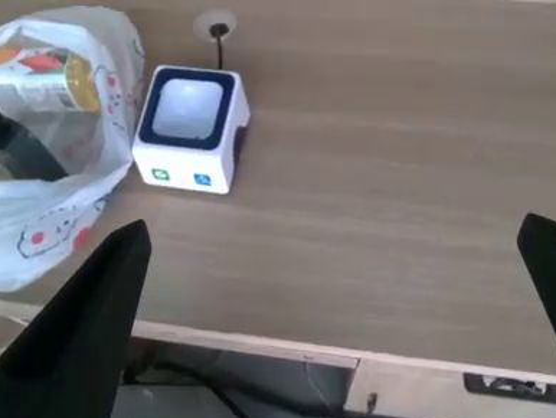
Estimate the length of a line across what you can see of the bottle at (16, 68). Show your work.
Actual size ≈ 6.3 cm
Edges: (16, 48), (16, 107)
Size in the image = 107 - 48 = 59 px
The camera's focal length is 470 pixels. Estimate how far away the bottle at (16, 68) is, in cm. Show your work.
Distance from the camera = focal length * actual size / size in the image = 470 * 6.3 / 59 = 50.2 cm
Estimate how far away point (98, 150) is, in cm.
47.4
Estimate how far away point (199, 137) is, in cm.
45.5
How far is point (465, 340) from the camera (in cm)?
42.0
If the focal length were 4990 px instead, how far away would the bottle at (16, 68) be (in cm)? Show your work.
Distance from the camera = focal length * actual size / size in the image = 4990 * 6.3 / 59 = 532.8 cm
